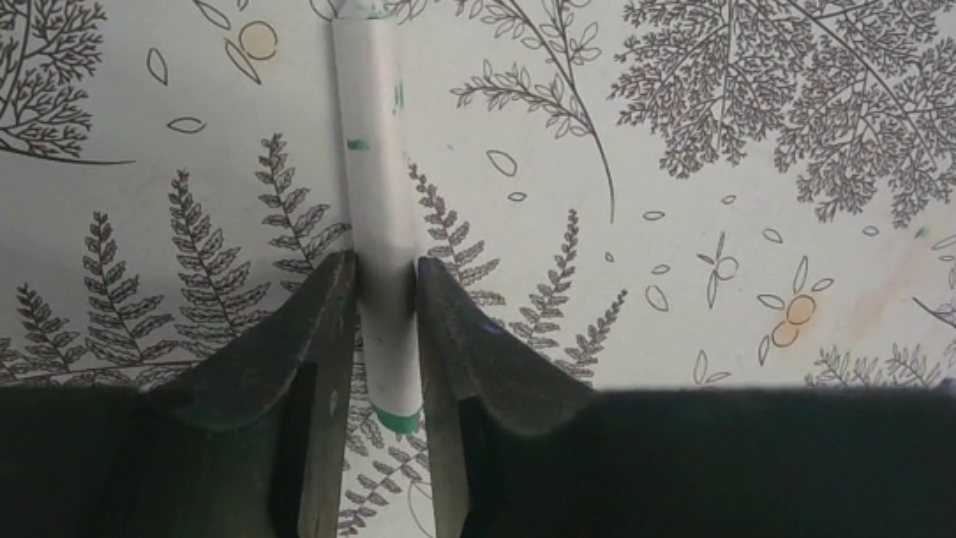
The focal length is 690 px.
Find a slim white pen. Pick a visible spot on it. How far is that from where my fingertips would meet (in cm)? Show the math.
Where the fingertips would meet: at (383, 271), depth ≈ 14.9 cm
Slim white pen: at (371, 89), depth ≈ 13.7 cm
Ahead = object depth - fingertip depth = 13.7 - 14.9 = -1.2 cm
Right of the fingertips ≈ -0.2 cm
Down from the fingertips ≈ -3.7 cm
Distance = sqrt(ahead^2 + right^2 + down^2) = sqrt((-1.2)^2 + (-0.2)^2 + (-3.7)^2) = 3.9 cm
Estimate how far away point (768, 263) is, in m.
0.182
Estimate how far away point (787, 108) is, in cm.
16.8
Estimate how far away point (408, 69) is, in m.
0.141
